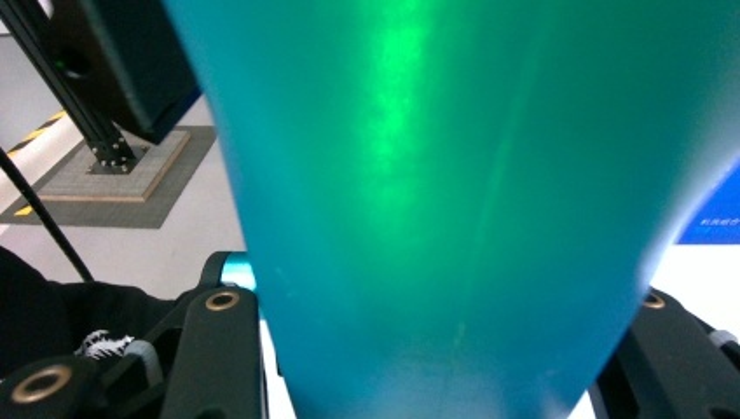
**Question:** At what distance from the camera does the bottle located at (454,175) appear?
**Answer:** Approx. 4.2 centimetres

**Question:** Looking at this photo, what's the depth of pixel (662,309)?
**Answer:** Approx. 7.6 centimetres

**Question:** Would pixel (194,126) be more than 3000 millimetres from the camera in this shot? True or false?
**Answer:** False

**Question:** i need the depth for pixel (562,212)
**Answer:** Approx. 4.4 centimetres

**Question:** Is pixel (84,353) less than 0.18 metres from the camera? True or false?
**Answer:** False

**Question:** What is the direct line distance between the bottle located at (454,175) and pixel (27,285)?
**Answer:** Approx. 38.4 centimetres

